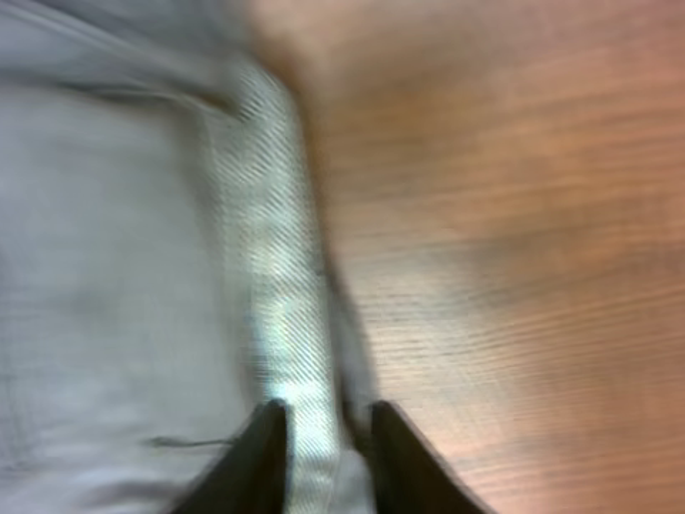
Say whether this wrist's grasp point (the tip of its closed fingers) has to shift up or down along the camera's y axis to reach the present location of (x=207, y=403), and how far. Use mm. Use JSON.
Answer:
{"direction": "down", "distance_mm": 30}

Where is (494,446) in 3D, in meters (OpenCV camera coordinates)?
(0.072, 0.090, 0.222)

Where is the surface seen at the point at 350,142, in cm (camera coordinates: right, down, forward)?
(0.3, -4.0, 16.2)

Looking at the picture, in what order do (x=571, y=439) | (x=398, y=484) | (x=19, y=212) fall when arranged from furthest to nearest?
(x=571, y=439) → (x=19, y=212) → (x=398, y=484)

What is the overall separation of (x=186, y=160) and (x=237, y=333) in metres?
0.07

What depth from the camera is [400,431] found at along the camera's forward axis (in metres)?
0.08

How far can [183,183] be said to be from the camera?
0.539ft

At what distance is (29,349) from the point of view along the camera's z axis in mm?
200

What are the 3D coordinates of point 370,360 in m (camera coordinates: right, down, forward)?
(0.012, 0.045, 0.204)

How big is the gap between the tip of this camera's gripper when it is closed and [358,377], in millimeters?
110

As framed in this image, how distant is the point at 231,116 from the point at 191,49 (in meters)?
0.02

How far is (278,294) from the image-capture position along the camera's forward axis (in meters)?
0.18

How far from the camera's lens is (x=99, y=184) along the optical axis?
6.55 inches

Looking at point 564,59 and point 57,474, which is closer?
point 564,59

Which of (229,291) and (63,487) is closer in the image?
(229,291)

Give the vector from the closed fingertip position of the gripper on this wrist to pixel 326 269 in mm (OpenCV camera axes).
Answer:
(-3, -30, 87)

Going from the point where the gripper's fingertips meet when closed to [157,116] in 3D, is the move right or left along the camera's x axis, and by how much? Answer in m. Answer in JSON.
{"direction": "left", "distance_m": 0.060}

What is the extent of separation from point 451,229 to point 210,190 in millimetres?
90

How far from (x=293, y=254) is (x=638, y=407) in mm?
167

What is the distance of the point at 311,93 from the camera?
0.16m

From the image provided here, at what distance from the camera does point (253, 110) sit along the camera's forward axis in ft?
0.50

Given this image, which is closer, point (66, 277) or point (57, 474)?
point (66, 277)

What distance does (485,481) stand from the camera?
0.23m

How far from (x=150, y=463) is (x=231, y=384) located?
0.07m

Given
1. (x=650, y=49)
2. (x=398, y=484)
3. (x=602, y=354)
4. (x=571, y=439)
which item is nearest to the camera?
(x=398, y=484)

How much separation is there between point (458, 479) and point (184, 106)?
0.21 metres

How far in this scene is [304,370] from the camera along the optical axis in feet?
0.61
